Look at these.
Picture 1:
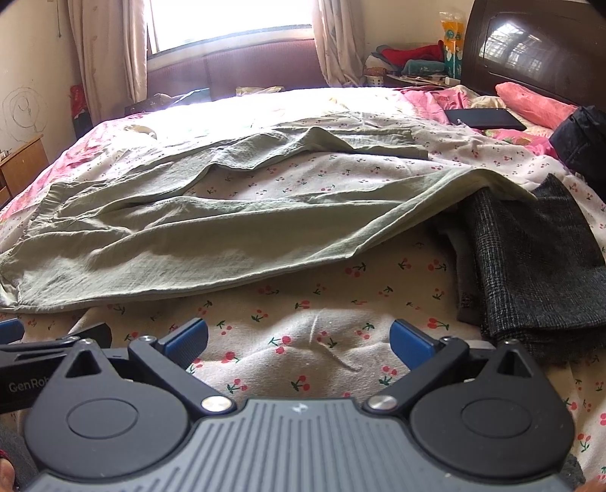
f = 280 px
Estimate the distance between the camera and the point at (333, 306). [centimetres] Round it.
21 cm
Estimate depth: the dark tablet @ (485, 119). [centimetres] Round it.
60 cm
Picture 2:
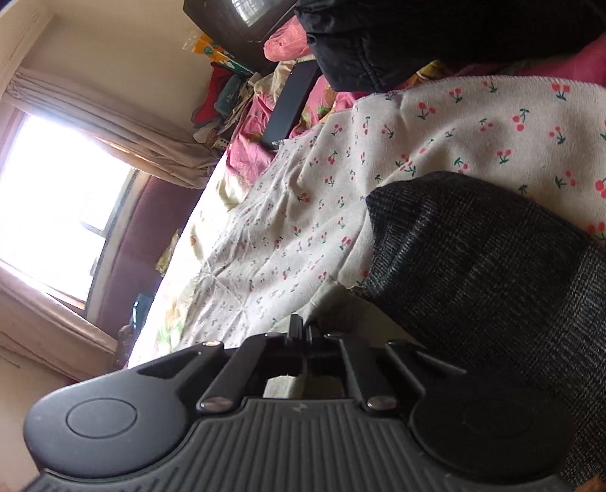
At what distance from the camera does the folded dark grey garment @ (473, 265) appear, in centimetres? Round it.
13 cm
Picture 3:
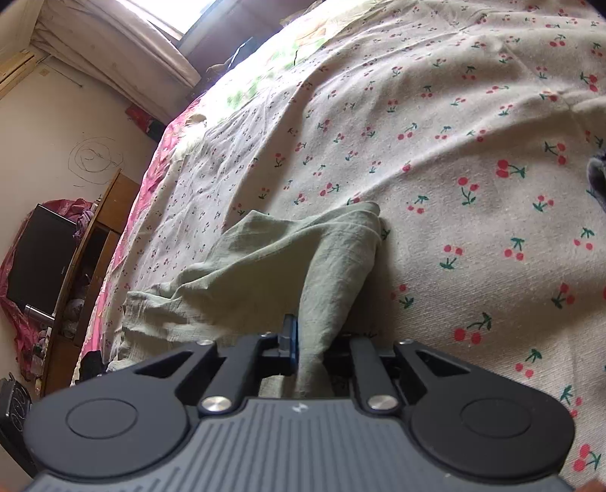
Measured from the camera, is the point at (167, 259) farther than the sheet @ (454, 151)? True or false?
true
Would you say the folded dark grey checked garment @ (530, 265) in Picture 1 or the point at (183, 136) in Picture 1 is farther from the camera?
the point at (183, 136) in Picture 1
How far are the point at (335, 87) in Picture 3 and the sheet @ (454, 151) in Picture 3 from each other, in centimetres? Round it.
18 cm
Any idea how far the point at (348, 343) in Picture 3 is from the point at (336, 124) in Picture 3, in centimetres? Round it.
22 cm
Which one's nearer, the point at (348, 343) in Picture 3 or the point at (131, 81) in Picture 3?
the point at (348, 343) in Picture 3
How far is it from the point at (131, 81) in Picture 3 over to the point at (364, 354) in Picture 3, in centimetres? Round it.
259 cm
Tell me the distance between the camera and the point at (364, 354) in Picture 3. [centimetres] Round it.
8 cm
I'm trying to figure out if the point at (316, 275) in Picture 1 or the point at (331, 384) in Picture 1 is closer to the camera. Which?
the point at (331, 384) in Picture 1
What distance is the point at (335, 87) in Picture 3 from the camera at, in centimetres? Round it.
27 cm
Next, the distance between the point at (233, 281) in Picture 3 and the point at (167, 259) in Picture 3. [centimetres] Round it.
31 cm
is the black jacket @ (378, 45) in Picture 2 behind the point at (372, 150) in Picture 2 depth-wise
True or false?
false
